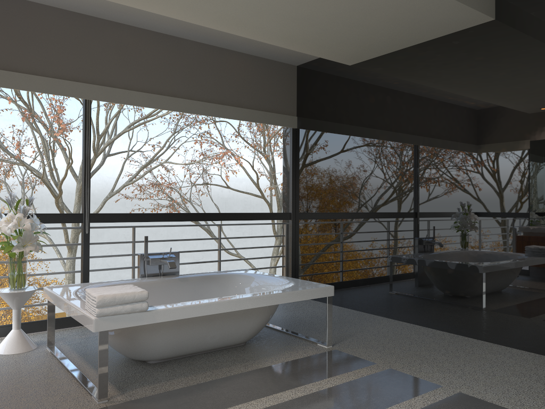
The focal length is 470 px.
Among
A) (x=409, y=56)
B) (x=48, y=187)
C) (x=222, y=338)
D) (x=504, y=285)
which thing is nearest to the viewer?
(x=222, y=338)

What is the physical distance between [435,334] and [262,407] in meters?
2.23

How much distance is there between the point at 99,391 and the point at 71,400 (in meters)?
0.20

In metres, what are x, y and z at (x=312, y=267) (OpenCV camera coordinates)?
(0.50, 0.84, 5.87)

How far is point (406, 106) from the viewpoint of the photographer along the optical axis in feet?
15.7

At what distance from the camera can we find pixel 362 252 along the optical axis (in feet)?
17.1

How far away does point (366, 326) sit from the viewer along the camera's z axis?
4582 mm

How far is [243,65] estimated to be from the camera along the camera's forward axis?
5.66 metres

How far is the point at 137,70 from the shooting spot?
486 cm

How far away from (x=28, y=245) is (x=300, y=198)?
3.29 meters

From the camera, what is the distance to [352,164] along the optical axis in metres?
5.37

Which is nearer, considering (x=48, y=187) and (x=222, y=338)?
(x=222, y=338)

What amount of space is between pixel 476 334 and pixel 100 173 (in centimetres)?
477

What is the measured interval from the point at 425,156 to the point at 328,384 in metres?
2.49

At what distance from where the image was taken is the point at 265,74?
5858 millimetres

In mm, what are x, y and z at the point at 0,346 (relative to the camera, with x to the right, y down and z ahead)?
(-2143, 1154, 3715)

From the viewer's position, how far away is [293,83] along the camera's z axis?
6.13m

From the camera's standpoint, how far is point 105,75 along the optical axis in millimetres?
4664

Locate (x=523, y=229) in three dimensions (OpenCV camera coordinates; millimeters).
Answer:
(2049, 241, 3854)

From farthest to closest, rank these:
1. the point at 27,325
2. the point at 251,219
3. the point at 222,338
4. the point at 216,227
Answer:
the point at 216,227, the point at 251,219, the point at 27,325, the point at 222,338

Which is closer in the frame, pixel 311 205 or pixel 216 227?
pixel 311 205

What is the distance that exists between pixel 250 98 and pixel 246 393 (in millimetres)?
3707

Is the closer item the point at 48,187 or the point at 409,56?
the point at 409,56
